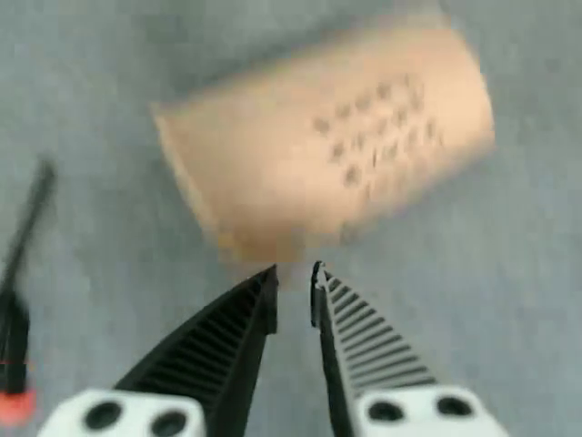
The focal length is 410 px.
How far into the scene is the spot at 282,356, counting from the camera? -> Close to 18 centimetres.
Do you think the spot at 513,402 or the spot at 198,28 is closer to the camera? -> The spot at 513,402.
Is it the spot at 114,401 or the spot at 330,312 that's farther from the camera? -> The spot at 330,312.
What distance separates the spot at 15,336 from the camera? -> Somewhere near 21 centimetres.
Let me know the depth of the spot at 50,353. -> The camera is 21 centimetres from the spot at 50,353.
